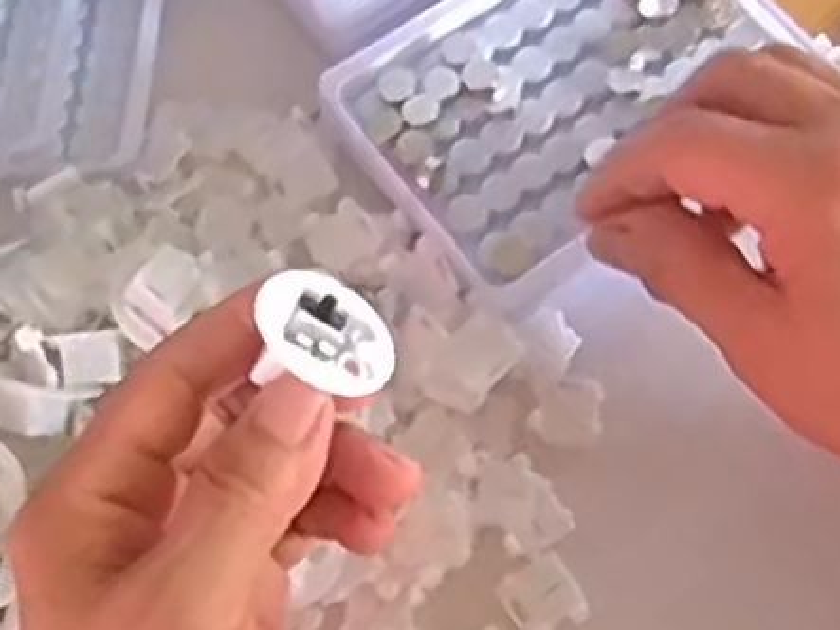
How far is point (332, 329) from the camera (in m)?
0.274
